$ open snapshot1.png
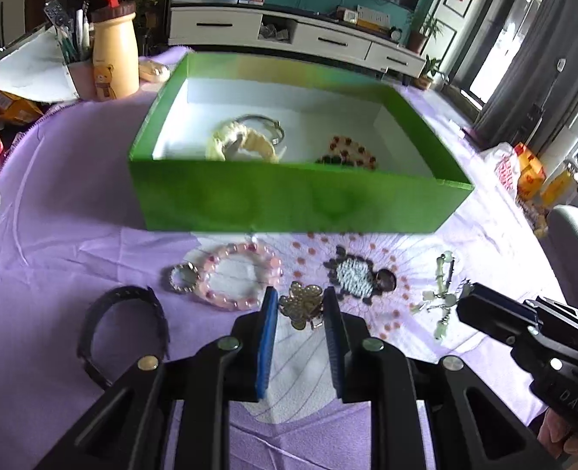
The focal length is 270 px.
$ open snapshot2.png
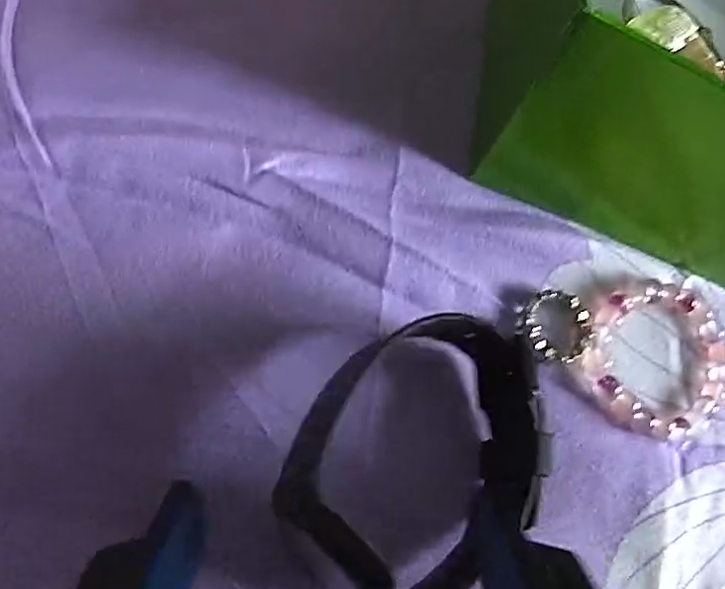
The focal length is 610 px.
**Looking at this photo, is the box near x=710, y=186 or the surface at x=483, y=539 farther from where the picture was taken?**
The box near x=710, y=186 is the more distant one.

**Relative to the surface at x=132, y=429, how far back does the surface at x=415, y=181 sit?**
I'd say 4.5 cm.

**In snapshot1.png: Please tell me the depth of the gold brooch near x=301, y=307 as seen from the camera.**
The camera is 12.8 cm from the gold brooch near x=301, y=307.

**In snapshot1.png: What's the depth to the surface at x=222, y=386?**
6.4 cm or so.

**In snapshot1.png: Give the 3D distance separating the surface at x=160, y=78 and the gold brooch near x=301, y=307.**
Roughly 39.2 cm in a straight line.

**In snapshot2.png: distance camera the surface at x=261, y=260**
Depth: 15.3 cm.

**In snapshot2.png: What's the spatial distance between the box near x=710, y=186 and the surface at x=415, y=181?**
Roughly 8.6 cm in a straight line.

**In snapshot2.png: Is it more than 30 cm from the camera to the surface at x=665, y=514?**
Nope

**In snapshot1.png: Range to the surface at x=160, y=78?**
Around 31.9 cm.

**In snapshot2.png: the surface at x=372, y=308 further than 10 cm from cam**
Yep

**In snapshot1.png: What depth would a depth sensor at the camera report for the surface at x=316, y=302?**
Close to 12.6 cm.

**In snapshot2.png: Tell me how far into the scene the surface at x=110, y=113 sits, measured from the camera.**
16.0 cm from the camera.

